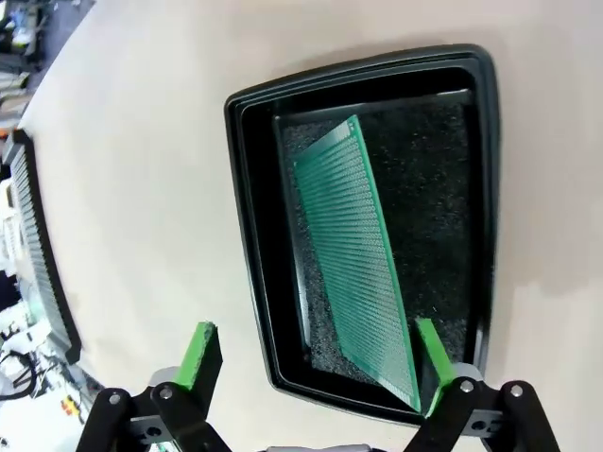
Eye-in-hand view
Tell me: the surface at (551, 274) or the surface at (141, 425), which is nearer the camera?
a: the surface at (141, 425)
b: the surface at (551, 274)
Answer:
a
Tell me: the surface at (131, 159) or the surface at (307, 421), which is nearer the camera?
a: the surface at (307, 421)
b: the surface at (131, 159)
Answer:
a
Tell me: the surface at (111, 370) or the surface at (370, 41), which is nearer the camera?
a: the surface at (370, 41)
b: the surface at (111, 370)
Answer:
a
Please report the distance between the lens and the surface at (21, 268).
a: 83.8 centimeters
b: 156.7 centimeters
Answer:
b
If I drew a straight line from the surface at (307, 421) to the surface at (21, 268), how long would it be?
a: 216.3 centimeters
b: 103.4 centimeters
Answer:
a
